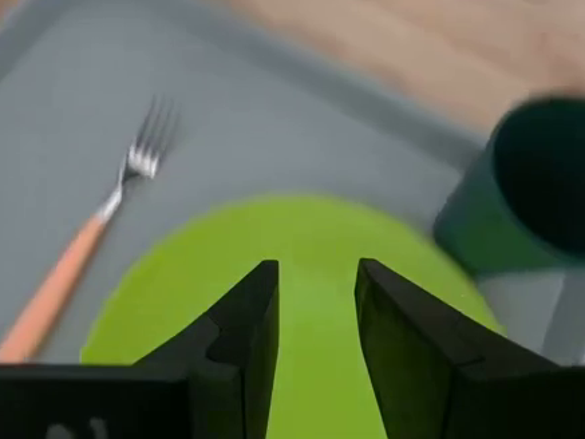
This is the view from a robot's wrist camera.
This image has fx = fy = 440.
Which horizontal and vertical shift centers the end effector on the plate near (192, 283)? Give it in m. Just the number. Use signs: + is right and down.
-0.059, 0.077

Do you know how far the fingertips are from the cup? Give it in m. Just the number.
0.185

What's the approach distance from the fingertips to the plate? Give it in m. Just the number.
0.127

